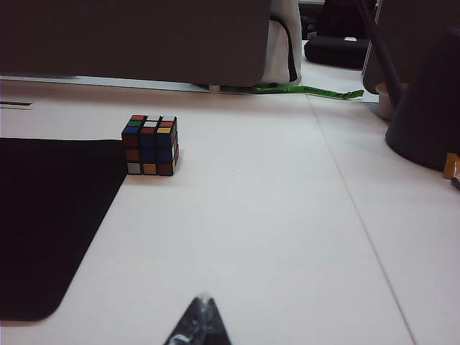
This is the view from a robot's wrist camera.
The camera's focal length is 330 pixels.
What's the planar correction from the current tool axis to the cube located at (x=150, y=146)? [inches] left: 3.8, then down: 3.8
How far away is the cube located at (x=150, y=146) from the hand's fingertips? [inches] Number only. 12.4
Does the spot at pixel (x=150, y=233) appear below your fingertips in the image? no
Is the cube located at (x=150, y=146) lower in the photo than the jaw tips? no
